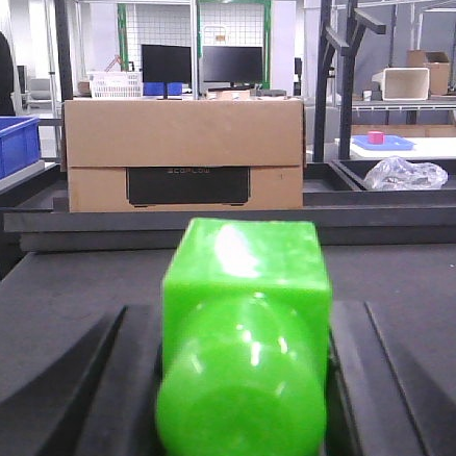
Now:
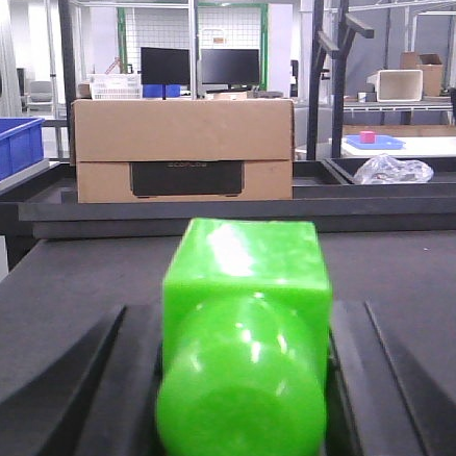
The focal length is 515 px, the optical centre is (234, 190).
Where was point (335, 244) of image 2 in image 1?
[352, 258]
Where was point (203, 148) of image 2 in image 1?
[206, 152]
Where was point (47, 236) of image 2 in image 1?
[36, 249]
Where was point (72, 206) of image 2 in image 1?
[62, 216]
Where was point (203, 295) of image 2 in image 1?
moved
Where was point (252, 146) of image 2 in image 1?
[259, 150]
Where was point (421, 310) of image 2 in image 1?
[452, 340]
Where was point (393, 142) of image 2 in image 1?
[401, 142]
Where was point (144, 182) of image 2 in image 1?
[141, 190]
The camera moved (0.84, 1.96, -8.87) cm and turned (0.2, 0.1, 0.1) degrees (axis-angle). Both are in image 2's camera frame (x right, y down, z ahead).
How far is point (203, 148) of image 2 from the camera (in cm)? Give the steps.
Match in image 1: (206, 152)
Lens distortion: small
With the camera's turn undone = (206, 152) rotated by (-0.2, -0.1, -0.1) degrees = (205, 154)
Disparity in y = 154 - 148 = 6 px, too small to triangulate
Estimated depth ≈ 107.6 cm
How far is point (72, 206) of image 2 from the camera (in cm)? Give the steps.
Match in image 1: (62, 216)
Lens distortion: small
With the camera's turn undone = (62, 216) rotated by (-0.2, -0.1, -0.1) degrees = (61, 218)
Disparity in y = 218 - 206 = 12 px
Pixels from centre = 218 - 190 = 28 px
Depth = (focal length · move down - pixels from centre · move ahead) / disparity = (515 · 1.96 - 28 · (-8.87)) / 12 = (1009.4 - (-248.36)) / 12 = 1257.76 / 12 = 104.8 cm
